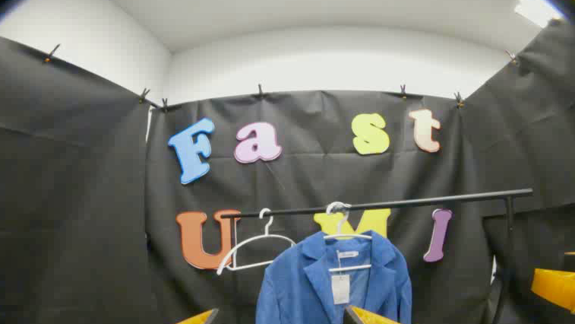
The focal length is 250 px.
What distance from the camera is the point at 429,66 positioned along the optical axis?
159.1cm

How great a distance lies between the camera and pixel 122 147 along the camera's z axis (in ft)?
2.960

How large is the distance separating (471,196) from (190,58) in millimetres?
2190

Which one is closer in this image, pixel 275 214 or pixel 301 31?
pixel 275 214

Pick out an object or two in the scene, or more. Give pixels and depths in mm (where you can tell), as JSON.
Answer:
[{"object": "blue jacket", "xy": [308, 316], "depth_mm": 450}, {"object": "empty white hanger", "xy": [254, 247]}, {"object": "black rail", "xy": [406, 203], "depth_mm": 468}]

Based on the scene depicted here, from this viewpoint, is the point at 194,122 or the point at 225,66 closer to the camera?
the point at 194,122

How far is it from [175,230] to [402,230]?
0.990 m

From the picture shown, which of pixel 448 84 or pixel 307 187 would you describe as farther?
pixel 448 84

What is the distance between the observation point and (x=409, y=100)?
3.783 ft

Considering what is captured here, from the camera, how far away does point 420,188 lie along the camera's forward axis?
0.983m

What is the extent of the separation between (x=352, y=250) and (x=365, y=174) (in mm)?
538

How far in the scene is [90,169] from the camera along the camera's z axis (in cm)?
71.1

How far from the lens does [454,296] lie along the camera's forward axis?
770mm

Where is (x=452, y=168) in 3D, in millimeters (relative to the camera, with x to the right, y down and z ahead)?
(796, -4, 988)

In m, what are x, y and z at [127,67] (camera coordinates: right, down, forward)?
(-1.115, -0.840, 1.344)

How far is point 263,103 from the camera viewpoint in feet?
3.843

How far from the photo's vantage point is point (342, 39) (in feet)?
5.752

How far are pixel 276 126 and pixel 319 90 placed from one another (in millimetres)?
314
